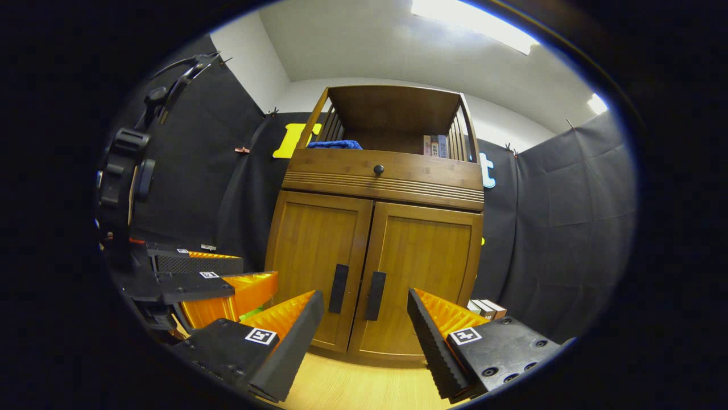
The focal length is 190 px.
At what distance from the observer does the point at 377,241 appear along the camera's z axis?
420 mm

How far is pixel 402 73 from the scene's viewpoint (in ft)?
4.951

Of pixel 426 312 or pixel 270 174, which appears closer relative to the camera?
pixel 426 312

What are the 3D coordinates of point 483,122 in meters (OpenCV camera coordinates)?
(1.181, -0.983, 1.321)

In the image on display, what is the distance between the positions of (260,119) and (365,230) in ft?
4.137

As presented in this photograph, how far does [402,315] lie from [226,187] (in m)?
1.140

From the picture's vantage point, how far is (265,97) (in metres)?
1.349

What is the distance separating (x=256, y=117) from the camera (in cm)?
96.2

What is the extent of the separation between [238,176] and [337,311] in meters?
1.031

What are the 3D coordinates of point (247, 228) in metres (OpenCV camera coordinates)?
(-0.685, 0.127, 0.891)

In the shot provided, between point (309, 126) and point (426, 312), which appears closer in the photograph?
point (426, 312)

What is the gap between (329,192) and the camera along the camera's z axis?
47.0 cm

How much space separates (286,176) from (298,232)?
0.192 m

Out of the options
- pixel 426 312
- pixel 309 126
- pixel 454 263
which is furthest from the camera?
pixel 309 126

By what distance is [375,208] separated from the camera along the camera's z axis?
44.0cm

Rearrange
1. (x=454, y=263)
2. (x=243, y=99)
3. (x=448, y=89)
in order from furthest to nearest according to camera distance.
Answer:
(x=448, y=89)
(x=243, y=99)
(x=454, y=263)

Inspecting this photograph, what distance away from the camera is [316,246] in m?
0.443

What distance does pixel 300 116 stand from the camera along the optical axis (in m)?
1.063

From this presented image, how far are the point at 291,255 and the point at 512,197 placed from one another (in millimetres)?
1294

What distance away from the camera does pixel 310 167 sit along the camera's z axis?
0.497 meters

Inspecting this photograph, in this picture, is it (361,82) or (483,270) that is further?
(361,82)

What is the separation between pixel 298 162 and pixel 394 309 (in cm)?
53.1

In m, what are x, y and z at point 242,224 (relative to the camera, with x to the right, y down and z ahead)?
(-0.729, 0.099, 0.896)
